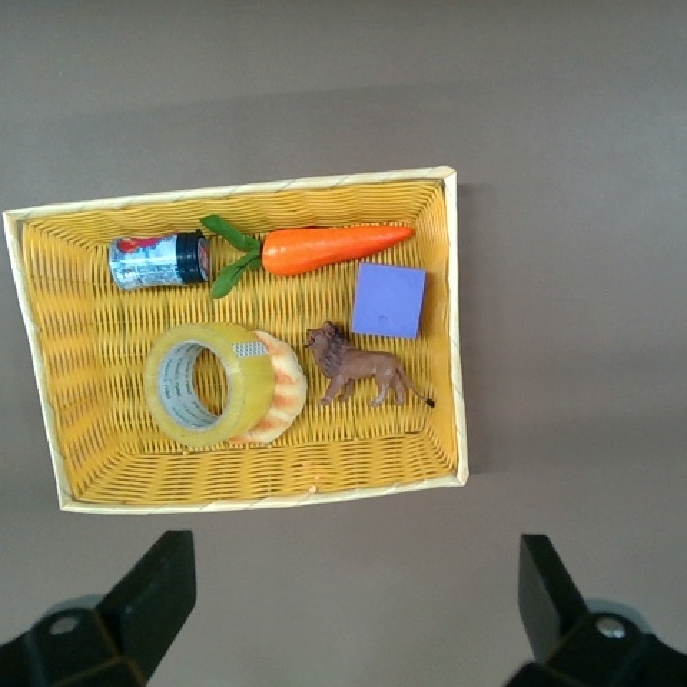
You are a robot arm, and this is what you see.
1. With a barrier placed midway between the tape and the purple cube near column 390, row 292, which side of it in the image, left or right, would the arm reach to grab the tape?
left
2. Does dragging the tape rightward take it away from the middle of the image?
no
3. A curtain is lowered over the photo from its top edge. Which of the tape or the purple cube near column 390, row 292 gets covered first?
the purple cube
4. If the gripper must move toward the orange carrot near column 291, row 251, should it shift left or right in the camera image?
left
